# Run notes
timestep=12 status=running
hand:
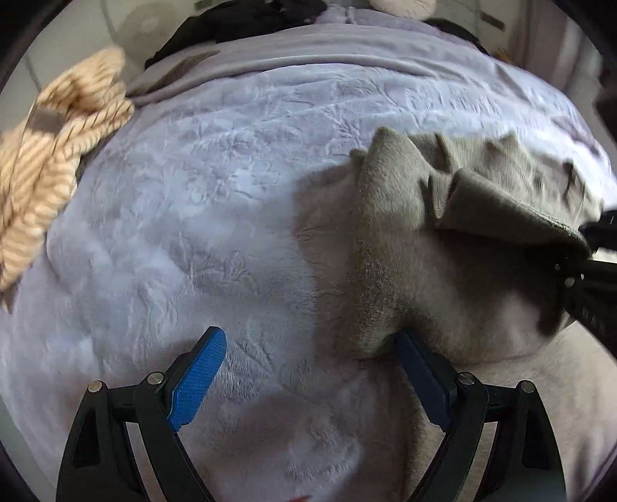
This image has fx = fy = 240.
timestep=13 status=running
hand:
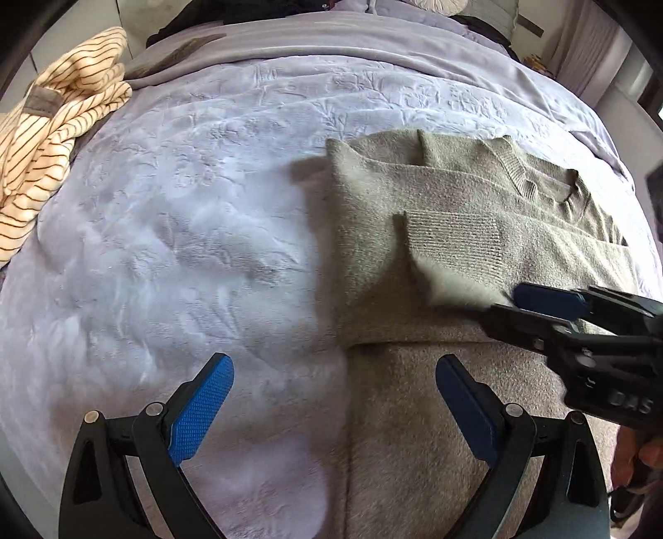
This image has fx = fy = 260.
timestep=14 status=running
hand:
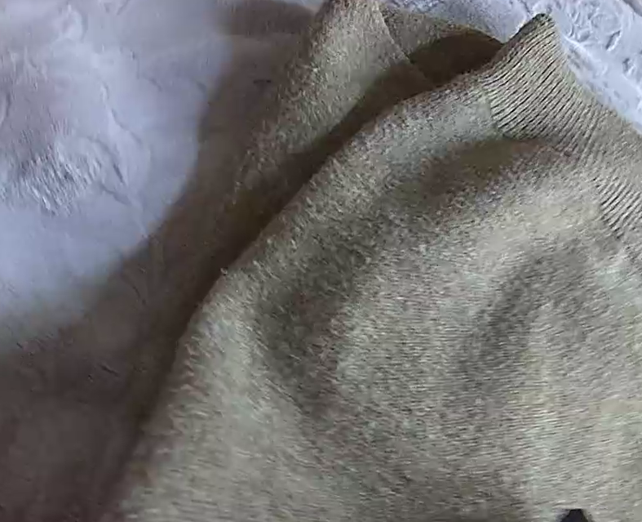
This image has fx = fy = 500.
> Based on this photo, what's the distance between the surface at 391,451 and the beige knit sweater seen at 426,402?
approx. 1.7 cm
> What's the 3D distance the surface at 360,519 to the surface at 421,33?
approx. 17.3 cm
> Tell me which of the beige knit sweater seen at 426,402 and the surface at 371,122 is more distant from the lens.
the surface at 371,122
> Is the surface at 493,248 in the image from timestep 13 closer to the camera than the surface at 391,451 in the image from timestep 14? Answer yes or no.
no
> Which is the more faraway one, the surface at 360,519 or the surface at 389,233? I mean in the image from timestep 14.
the surface at 389,233
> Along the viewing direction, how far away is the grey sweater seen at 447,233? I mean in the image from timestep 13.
approx. 16.4 cm
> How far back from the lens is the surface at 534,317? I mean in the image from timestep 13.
approx. 9.7 cm
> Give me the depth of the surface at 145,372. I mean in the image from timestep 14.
approx. 11.1 cm
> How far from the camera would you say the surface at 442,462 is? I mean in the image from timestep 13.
approx. 10.5 cm
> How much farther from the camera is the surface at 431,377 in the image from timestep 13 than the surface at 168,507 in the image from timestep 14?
3.7 cm
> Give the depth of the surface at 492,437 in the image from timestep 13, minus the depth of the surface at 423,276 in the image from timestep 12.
-5.3 cm
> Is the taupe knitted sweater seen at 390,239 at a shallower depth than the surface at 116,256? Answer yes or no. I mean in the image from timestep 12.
yes
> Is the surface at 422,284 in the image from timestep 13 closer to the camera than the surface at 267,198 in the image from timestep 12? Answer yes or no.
yes
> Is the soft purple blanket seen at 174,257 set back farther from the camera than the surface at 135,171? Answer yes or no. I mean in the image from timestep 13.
no
